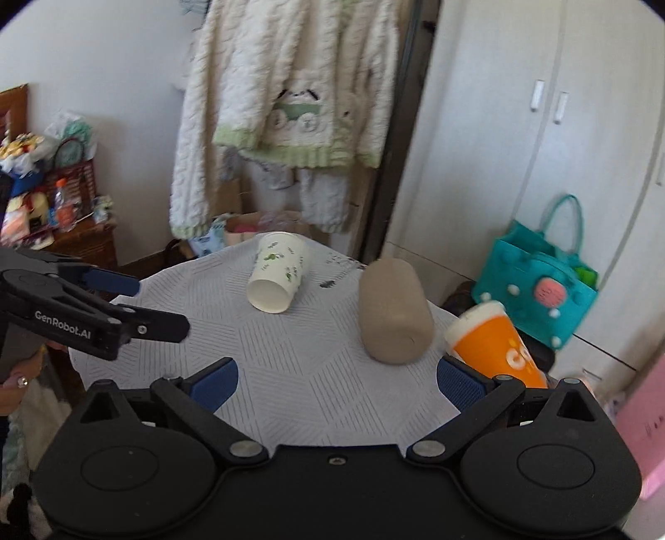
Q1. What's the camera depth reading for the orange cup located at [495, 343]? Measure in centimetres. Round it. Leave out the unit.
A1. 28

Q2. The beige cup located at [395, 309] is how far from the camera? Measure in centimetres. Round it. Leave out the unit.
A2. 30

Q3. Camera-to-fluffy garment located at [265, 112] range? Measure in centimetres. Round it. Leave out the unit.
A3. 58

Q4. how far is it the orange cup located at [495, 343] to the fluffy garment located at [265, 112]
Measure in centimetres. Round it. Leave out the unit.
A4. 61

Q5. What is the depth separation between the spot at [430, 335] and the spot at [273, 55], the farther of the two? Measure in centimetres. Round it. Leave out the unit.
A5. 21

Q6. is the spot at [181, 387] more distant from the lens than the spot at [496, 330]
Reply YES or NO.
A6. NO

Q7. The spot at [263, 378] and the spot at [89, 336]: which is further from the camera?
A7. spot at [263, 378]

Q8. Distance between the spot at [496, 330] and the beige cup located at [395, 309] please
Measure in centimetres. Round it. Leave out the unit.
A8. 11

